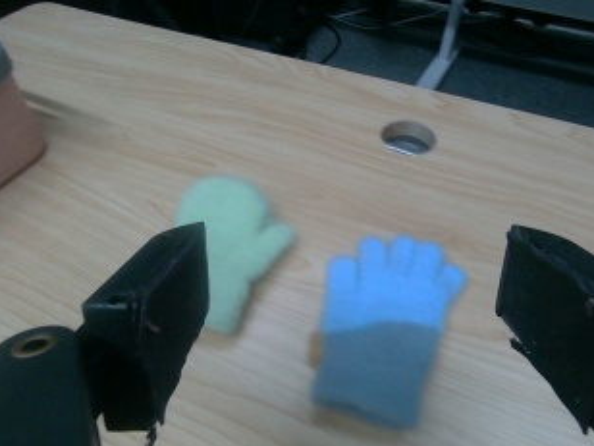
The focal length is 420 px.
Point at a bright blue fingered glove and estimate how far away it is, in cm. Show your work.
Position in the image: (386, 319)
Endpoints: (325, 308), (437, 344)
Size in the image = √((437 - 325)² + (344 - 308)²) = 118 px
Physical size ≈ 6.9 cm
Distance = focal length × physical size / size in the image = 420 × 6.9 / 118 = 24.6 cm
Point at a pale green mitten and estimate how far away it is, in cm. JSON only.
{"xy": [232, 242], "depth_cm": 27.5}
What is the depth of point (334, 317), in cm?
25.5
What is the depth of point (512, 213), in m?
0.318
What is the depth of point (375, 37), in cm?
172.5
